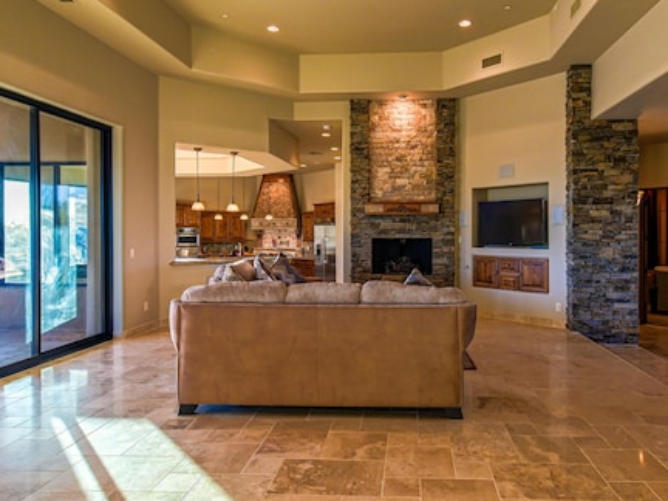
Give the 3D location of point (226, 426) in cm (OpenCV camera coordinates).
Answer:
(-71, 120, 331)

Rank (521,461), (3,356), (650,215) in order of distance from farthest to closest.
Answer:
(650,215), (3,356), (521,461)

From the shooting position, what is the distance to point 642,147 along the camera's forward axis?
746 cm

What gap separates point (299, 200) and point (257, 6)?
25.8ft

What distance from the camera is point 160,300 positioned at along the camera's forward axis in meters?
6.83

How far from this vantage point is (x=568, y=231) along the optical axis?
5.89 meters

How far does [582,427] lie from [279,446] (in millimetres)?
1996

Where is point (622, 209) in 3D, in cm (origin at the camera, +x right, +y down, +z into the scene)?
(375, -53, 561)

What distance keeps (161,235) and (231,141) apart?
1.73 metres

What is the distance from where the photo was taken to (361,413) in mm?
3415

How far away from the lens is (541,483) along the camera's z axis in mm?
2339

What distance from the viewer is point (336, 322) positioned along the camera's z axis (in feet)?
10.8

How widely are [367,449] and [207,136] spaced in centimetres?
546

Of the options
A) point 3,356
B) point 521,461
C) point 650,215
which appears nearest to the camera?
point 521,461

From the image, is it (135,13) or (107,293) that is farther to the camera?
(107,293)

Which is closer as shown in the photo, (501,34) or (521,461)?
(521,461)

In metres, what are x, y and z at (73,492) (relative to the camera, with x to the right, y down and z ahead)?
(-1.29, 1.22, 2.54)

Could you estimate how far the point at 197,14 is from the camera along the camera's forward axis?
5.96 metres

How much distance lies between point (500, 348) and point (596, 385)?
4.53 ft

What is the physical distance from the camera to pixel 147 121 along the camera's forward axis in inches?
256

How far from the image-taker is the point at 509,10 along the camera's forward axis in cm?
543

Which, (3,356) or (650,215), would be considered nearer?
(3,356)

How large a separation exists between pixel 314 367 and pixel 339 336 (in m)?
0.29
